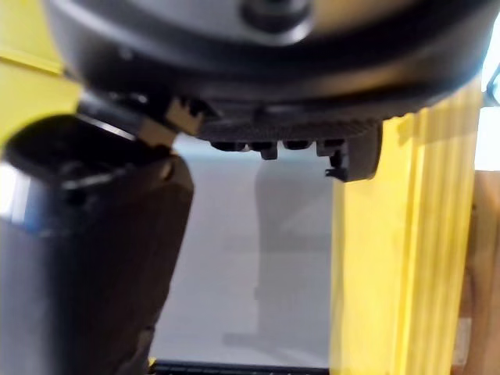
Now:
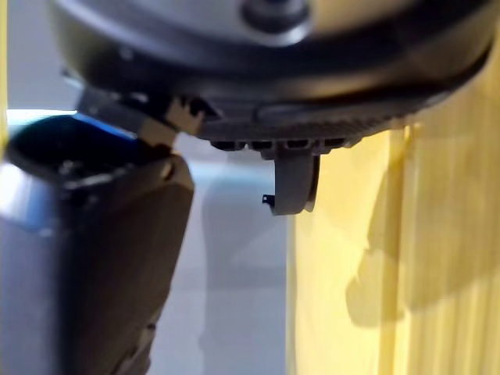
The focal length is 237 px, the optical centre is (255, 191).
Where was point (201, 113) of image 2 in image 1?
on the gripper
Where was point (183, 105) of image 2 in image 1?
on the gripper
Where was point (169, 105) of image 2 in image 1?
on the gripper
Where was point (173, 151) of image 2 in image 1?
on the gripper
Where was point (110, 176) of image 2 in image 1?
on the gripper
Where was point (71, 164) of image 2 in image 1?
on the gripper
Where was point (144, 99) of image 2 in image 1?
on the gripper
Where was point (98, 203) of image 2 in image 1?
on the gripper
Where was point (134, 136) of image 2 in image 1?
on the gripper
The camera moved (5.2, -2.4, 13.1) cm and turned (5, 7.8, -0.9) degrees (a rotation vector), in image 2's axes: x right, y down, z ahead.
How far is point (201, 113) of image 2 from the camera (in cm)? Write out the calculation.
In image 1: it moves with the camera, so can't triangulate
Depth ≈ 5.9 cm
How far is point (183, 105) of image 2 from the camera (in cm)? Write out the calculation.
In image 1: it moves with the camera, so can't triangulate
Depth ≈ 5.5 cm
